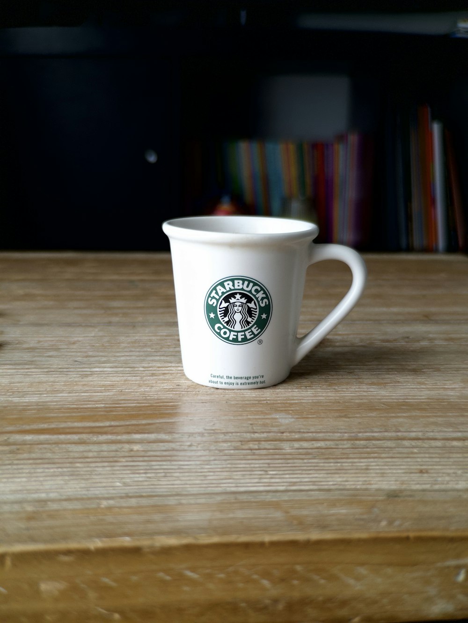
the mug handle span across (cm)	3.0
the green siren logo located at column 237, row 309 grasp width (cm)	3.2
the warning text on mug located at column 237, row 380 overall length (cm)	2.7
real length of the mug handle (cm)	6.4
